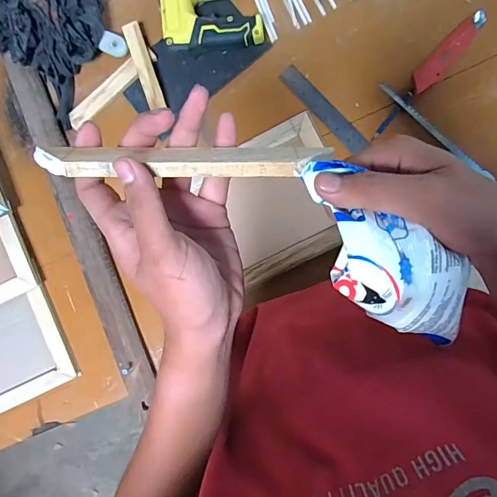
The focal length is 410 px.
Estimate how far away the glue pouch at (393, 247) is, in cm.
25.2
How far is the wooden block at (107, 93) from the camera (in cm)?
66.4
